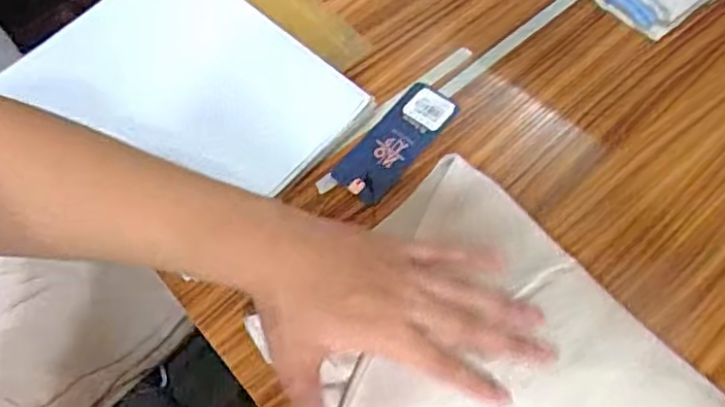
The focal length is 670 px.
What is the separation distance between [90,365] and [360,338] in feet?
1.56

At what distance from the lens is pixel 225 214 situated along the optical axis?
0.40 meters

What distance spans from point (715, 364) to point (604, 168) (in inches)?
6.46

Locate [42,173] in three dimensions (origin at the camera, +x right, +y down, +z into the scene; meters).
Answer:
(-0.171, -0.016, 0.358)

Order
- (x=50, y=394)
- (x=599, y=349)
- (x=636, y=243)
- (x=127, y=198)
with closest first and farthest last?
(x=127, y=198)
(x=599, y=349)
(x=636, y=243)
(x=50, y=394)

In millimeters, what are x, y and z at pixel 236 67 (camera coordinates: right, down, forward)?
(-108, -117, 577)

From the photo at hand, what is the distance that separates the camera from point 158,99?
1.940ft

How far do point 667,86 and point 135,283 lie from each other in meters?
0.59

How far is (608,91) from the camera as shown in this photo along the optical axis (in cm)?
56.6

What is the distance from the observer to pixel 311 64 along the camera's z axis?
0.56 m

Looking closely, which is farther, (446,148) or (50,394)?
(50,394)

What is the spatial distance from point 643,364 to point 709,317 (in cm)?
7.1

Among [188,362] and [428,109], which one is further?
[188,362]

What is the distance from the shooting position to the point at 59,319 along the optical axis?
74.7cm

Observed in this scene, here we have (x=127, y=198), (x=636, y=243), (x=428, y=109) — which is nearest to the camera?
(x=127, y=198)

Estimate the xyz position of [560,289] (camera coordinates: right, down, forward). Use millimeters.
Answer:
(143, 62, 483)

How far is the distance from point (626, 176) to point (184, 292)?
356 mm

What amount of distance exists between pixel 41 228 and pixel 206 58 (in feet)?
0.85

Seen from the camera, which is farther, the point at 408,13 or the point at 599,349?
the point at 408,13

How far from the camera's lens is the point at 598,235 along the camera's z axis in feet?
1.68

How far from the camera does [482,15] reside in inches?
23.94

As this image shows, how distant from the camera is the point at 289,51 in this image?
56.5cm

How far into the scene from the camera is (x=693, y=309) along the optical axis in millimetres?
484
